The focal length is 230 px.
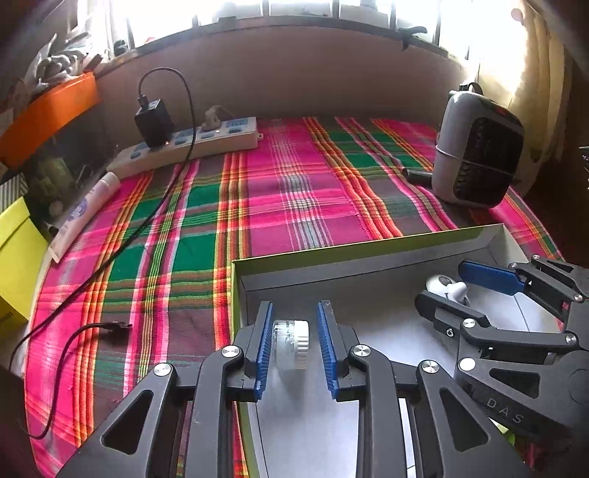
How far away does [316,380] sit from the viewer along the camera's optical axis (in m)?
0.115

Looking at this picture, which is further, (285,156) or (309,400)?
(285,156)

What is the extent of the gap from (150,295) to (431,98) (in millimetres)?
664

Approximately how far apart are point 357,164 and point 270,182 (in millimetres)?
114

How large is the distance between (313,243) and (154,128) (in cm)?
28.2

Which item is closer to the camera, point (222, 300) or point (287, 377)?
point (287, 377)

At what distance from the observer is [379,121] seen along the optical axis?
1.265 ft

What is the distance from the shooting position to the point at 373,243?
137 mm

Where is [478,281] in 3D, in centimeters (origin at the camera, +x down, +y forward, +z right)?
(2.3, 12.6, 13.6)

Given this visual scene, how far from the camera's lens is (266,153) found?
0.921ft

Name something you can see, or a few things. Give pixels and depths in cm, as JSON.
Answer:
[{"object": "plaid cloth", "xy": [294, 191], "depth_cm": 22.5}, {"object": "black charger", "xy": [153, 123], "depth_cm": 23.9}, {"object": "white ribbed lid", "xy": [302, 344], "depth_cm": 10.1}, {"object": "white power strip", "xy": [216, 146], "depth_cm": 27.8}]

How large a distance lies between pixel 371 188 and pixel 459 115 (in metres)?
0.128

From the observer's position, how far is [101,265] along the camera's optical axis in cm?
16.7

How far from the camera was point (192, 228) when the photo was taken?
19.4cm

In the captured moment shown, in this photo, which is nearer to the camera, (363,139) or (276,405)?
(276,405)

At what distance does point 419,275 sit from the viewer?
15.7 cm

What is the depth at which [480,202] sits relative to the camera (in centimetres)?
19.6

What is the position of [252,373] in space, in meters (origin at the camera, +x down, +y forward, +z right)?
(0.044, 0.072, -0.015)
